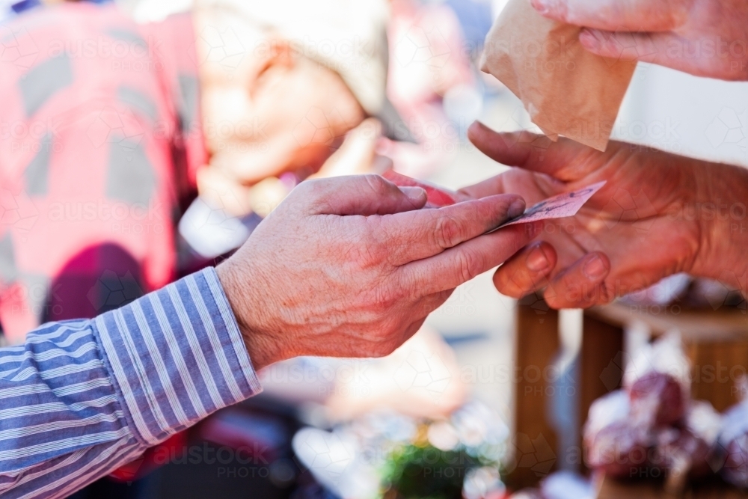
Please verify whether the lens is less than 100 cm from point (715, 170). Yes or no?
Yes.
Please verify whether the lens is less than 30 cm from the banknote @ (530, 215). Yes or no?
No.
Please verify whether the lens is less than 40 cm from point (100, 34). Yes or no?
No.
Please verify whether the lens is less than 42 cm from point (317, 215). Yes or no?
No.
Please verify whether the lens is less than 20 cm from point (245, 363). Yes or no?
No.
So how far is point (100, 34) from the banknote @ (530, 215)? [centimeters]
43.5 cm.
